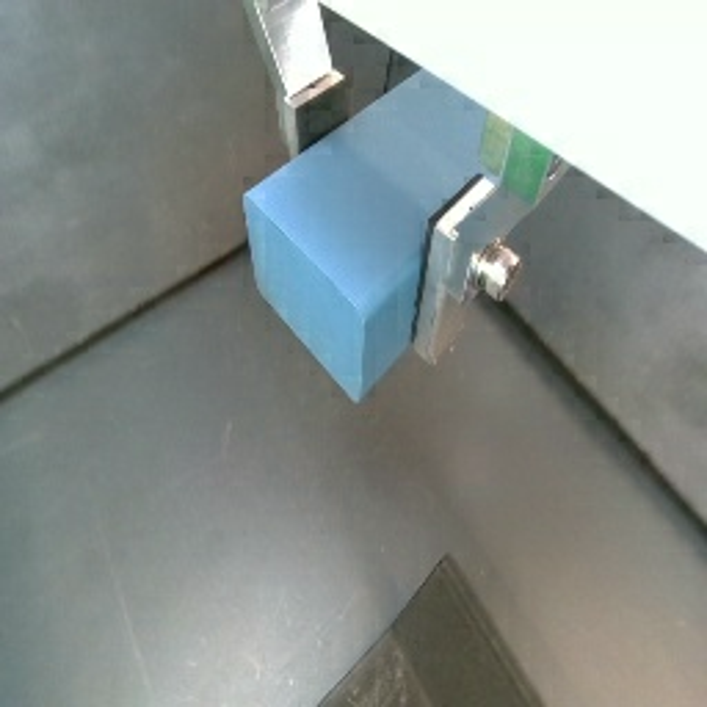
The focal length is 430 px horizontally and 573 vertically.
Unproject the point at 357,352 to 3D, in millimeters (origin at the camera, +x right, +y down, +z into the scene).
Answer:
(3, -1, 120)

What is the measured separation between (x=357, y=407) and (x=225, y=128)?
16.4 cm

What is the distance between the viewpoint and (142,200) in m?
0.271

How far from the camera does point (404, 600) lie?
0.207 meters

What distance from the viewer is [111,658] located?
0.651ft

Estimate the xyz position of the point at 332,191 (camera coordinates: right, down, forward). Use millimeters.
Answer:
(-4, -38, 132)

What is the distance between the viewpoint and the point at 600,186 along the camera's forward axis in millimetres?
243

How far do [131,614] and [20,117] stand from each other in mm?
213

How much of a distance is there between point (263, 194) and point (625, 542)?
0.216m

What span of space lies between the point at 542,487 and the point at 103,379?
0.851 ft

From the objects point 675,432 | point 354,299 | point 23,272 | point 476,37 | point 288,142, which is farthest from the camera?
point 23,272

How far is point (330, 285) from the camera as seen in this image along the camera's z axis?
11.7cm

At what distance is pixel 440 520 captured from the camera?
8.80 inches

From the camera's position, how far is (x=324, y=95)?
0.142m

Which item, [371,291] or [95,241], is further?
[95,241]

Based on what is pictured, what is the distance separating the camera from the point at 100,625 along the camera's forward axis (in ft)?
0.672

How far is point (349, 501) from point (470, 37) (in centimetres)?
18.5

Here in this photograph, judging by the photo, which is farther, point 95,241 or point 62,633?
point 95,241

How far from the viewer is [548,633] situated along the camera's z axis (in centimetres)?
20.0

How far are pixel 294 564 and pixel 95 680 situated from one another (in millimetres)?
96

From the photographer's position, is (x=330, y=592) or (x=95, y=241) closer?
(x=330, y=592)

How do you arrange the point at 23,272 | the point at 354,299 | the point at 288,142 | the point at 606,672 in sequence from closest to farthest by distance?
the point at 354,299, the point at 288,142, the point at 606,672, the point at 23,272

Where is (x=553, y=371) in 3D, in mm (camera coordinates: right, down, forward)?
(126, 7, 261)
